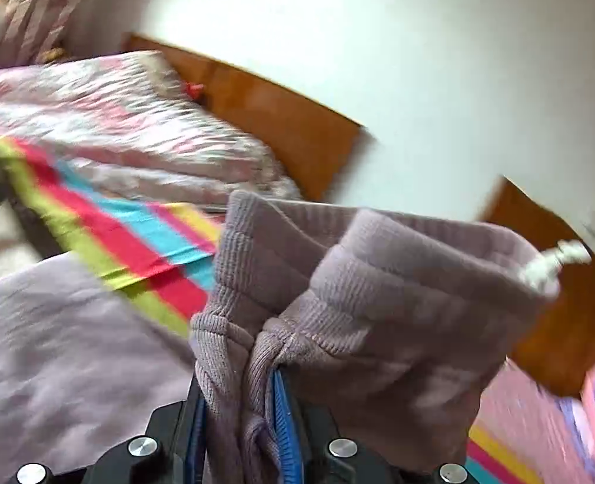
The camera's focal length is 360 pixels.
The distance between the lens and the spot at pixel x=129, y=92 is 5 feet.
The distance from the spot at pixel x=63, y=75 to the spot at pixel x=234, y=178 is 3 feet.
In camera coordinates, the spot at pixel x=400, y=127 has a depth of 5 feet.
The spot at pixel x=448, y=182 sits 5 feet from the camera.
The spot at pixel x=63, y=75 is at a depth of 4 feet.
